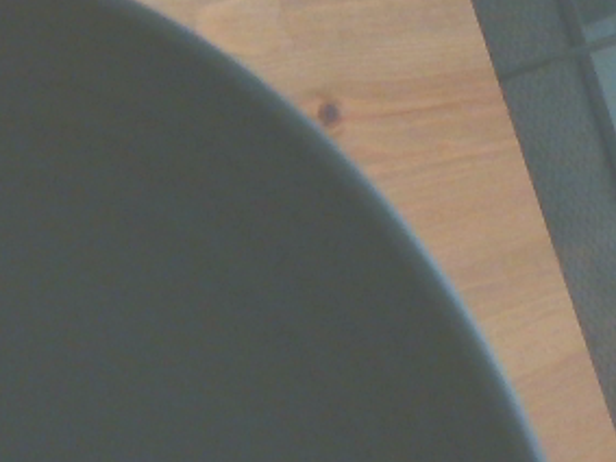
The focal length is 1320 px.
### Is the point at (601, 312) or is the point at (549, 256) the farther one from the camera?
The point at (601, 312).

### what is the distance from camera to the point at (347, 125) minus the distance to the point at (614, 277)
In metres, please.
-1.589 m.

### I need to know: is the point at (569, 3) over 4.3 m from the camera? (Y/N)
N.

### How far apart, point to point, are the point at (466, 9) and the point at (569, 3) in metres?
1.768 m.

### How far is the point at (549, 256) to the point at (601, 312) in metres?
1.525 m.

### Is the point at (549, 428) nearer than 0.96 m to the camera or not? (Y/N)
Y.

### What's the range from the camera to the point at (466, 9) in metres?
0.563 m.

